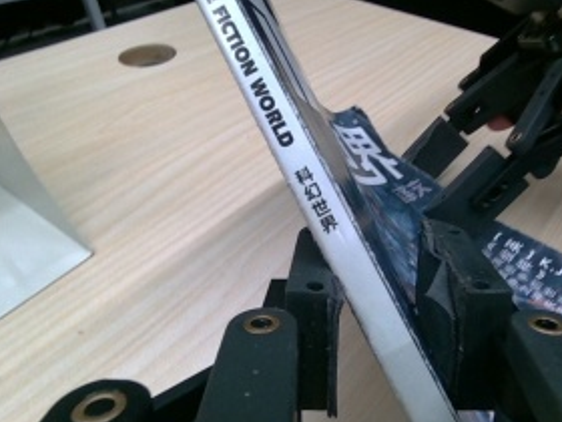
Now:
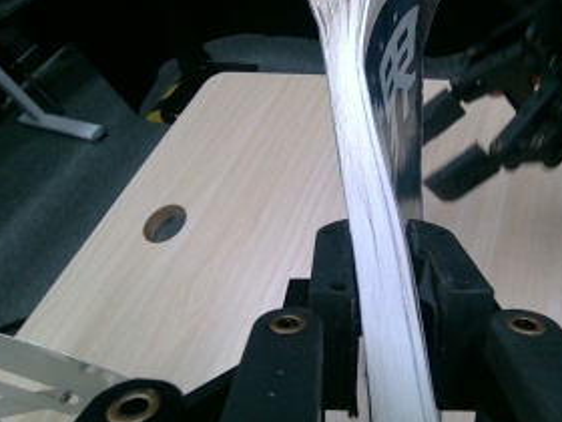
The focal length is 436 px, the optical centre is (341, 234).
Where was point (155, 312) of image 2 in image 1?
[80, 113]
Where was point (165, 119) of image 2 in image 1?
hidden
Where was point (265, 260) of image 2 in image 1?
[235, 111]
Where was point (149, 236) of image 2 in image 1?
[124, 61]
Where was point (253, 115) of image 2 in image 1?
[296, 13]
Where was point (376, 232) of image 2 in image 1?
moved
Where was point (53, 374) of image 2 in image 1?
out of view
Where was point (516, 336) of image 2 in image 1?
on the gripper
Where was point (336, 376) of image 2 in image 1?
on the gripper
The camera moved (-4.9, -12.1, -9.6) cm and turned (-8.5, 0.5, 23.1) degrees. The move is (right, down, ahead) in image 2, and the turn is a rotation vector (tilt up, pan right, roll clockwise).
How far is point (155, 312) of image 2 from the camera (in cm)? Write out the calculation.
In image 1: (80, 113)
Lens distortion: small
With the camera's turn undone = (80, 113) rotated by (8.5, -0.5, -23.1) degrees = (25, 161)
Parallax in y = 161 - 312 = -151 px
Pixels from centre = 161 - 234 = -73 px
Depth = (focal length * move down - pixels from centre * move ahead) / parallax = (436 * (-12.1) - (-73) * (-9.6)) / (-151) = (-5275.6 - 700.8) / (-151) = -5976.4 / (-151) = 39.6 cm
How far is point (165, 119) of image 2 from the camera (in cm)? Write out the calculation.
In image 1: hidden, so can't triangulate
Depth ~ 168.2 cm
